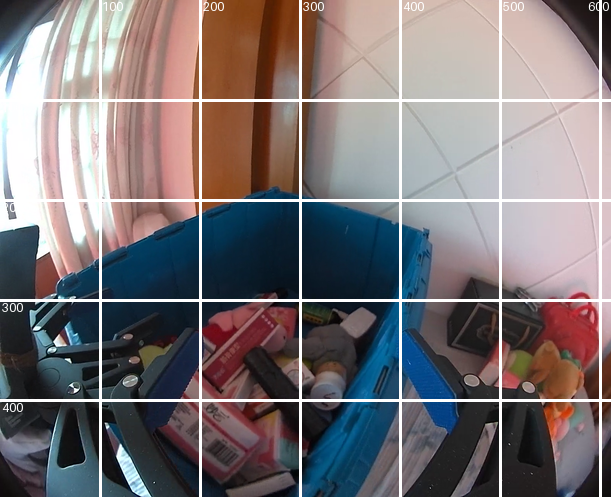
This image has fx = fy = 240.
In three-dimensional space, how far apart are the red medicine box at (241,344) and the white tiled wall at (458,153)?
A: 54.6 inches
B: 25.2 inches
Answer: B
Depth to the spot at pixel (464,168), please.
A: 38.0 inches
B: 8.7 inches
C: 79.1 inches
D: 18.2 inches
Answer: D
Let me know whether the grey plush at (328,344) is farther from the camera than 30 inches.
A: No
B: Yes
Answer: A
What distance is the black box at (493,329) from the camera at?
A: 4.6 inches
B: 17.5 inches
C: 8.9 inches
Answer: B
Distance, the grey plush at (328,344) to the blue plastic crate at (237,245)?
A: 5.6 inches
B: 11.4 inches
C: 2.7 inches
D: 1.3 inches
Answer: B
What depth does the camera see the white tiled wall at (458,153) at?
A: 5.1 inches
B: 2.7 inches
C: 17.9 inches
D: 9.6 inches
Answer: C
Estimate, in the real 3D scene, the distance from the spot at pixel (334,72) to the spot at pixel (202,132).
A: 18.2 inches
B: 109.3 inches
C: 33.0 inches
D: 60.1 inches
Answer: A
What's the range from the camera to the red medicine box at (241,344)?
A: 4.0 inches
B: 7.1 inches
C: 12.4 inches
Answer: C
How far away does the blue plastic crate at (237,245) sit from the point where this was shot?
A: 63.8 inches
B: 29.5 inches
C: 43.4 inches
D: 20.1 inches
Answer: D
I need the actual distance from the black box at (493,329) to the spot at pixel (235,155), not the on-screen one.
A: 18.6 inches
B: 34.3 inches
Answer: B
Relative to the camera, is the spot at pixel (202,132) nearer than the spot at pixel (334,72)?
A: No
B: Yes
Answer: A
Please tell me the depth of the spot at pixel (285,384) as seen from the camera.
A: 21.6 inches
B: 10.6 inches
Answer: B
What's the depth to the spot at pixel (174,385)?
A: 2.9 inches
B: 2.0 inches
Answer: A
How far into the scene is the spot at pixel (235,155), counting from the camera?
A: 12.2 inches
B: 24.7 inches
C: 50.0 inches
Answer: B
